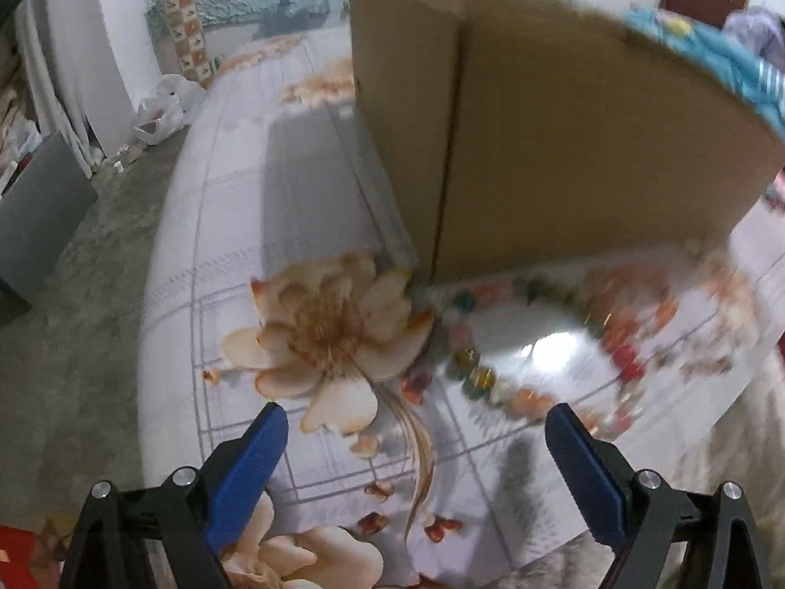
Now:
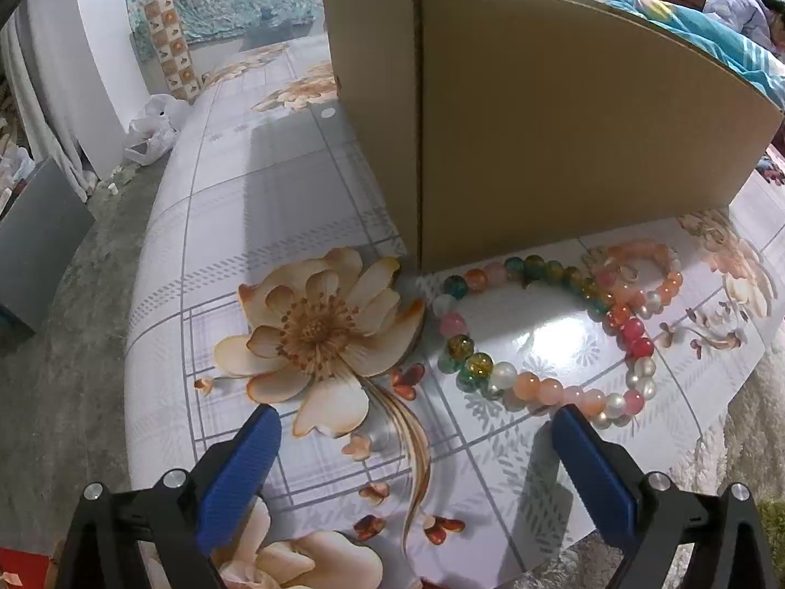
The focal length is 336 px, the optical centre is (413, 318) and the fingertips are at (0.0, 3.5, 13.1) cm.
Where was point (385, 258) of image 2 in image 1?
[398, 265]
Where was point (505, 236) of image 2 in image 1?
[513, 253]
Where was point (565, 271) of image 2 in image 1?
[568, 292]
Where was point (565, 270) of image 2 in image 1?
[568, 291]
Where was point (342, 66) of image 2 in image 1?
[364, 72]
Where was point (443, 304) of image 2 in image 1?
[452, 316]
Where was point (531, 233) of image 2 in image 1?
[539, 251]
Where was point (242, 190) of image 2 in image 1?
[256, 184]
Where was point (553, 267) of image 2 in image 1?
[558, 288]
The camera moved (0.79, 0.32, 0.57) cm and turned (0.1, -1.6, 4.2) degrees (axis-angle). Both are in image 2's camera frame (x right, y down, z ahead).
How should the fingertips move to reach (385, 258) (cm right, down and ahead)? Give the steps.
In image 1: (398, 265)
Lens distortion: small
Without the rotation = (398, 265) rotated by (-0.1, 1.6, -4.2) degrees = (404, 267)
Shift in x = 404 - 385 = 19 px
Pixels from centre = 404 - 413 = -9 px
Depth = (focal length × move right - pixels from centre × move ahead) / shift = (336 × 0.79 - (-9) × 0.57) / 19 = (265.44 - (-5.13)) / 19 = 270.57 / 19 = 14.2 cm
Right of the camera = (x - centre x) × depth / focal length = (385 - 413) × 14.2 / 336 = -1.2 cm
Down from the camera = (y - centre y) × depth / focal length = (258 - 318) × 14.2 / 336 = -2.5 cm
Offset = (right, down, depth) - fingertips = (-1.2, -2.5, 14.2) - (0.0, 3.5, 13.1) = (-1.2, -6.0, 1.1) cm
Would the fingertips close on that exact spot? no
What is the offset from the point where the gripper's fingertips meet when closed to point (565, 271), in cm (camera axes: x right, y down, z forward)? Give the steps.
In image 1: (568, 292)
Lens distortion: small
Without the rotation = (568, 292) rotated by (-0.1, 1.6, -4.2) degrees = (577, 280)
Shift in x = 577 - 565 = 12 px
Pixels from centre = 577 - 413 = 164 px
Depth = (focal length × move right - pixels from centre × move ahead) / shift = (336 × 0.79 - 164 × 0.57) / 12 = (265.44 - 93.48) / 12 = 171.96 / 12 = 14.3 cm
Right of the camera ≈ 7.0 cm
Down from the camera ≈ -2.2 cm
Offset = (right, down, depth) - fingertips = (7.0, -2.2, 14.3) - (0.0, 3.5, 13.1) = (7.0, -5.7, 1.2) cm
Would the fingertips close on that exact spot? no
